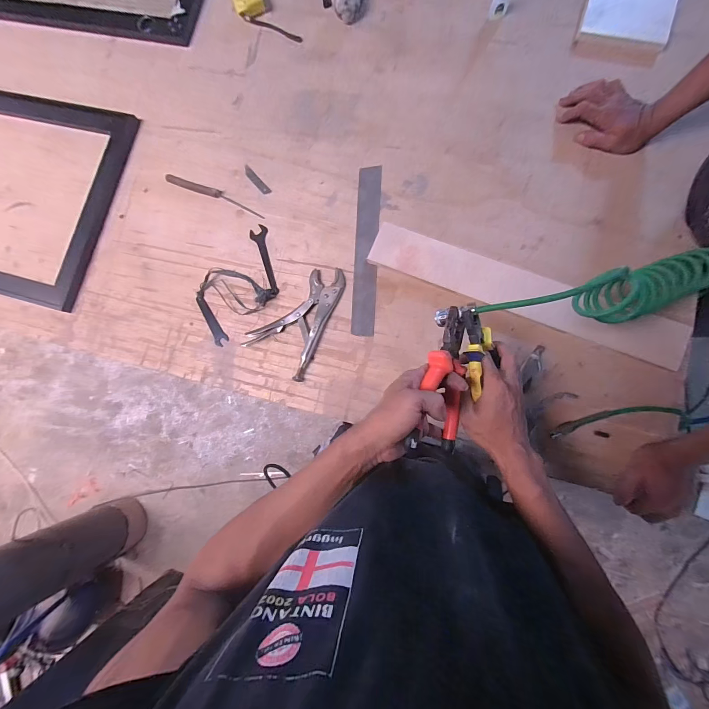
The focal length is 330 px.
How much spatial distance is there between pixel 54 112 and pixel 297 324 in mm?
745

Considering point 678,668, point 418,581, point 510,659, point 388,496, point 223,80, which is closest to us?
point 510,659

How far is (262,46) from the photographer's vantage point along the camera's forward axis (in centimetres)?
71.1

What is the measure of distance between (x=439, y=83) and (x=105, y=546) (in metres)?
1.815

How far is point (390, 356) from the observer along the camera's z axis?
2.016ft

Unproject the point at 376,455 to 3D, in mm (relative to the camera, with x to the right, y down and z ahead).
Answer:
(25, 115, 372)

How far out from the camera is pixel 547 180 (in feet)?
2.057

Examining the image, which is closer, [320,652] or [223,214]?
[320,652]

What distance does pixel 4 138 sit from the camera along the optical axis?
2.420 feet

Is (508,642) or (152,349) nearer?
(508,642)

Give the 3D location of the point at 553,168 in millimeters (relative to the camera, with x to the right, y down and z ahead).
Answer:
(379, -353, 625)

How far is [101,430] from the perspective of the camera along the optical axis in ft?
4.896

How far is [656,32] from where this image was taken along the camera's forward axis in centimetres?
60.8

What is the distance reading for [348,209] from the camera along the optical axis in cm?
65.5

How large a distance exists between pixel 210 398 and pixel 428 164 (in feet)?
4.068

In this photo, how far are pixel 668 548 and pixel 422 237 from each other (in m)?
1.503

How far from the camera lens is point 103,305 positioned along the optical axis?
68.1 cm

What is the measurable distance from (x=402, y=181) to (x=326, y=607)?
680 millimetres

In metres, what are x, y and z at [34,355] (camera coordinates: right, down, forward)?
(-1.477, 0.005, 1.519)

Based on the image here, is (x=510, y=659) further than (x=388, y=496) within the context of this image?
No

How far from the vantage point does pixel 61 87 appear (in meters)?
0.741

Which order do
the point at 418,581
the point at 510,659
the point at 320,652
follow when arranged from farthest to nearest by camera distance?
the point at 418,581 > the point at 510,659 > the point at 320,652

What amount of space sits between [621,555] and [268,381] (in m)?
1.470
